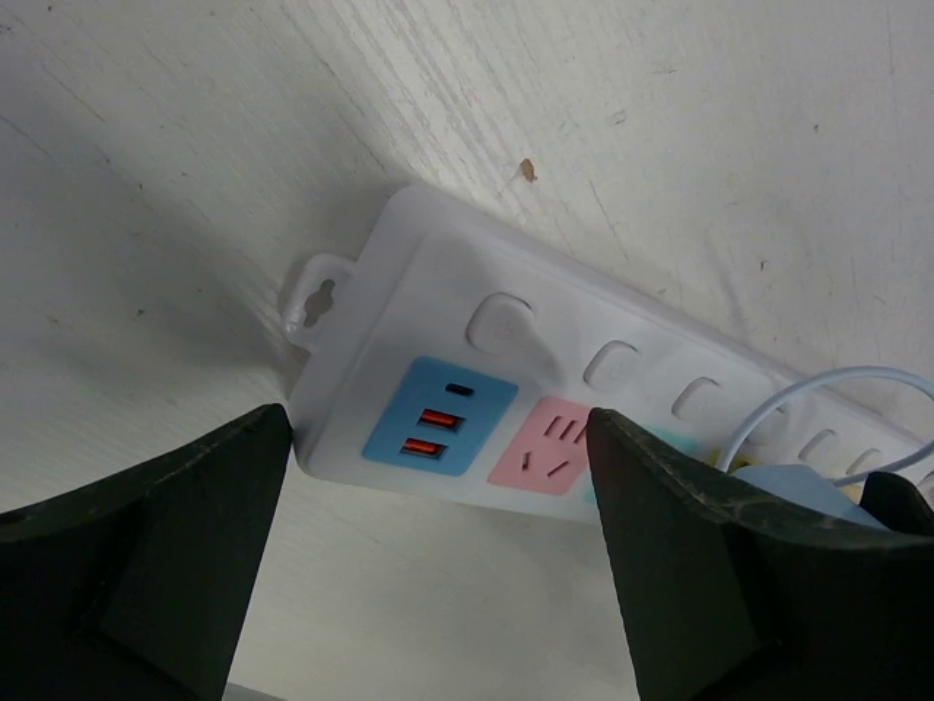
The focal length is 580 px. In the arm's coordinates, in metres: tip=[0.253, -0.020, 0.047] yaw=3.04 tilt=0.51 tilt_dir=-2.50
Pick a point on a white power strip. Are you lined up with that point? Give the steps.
White power strip: at (464, 349)
Going straight down, the gripper lands at: (432, 415)
Offset right in the image ≈ 0.008 m
Offset up in the image ≈ 0.018 m
Image right, in the arm's axes = (cos(yaw), sin(yaw)) = (cos(3.04), sin(3.04)) = (-0.995, 0.101)
Image up, in the arm's axes = (-sin(yaw), cos(yaw)) = (-0.101, -0.995)
Move = offset right × image right + offset up × image up = 0.008 × (-0.995, 0.101) + 0.018 × (-0.101, -0.995) = (-0.010, -0.017) m
Target = tip + move = (0.253, -0.020) + (-0.010, -0.017) = (0.243, -0.037) m
Distance to move = √((-0.010)² + (-0.017)²) = 0.01972 m
Lined up (within 0.02 m)? 0.01972 < 0.02, so yes
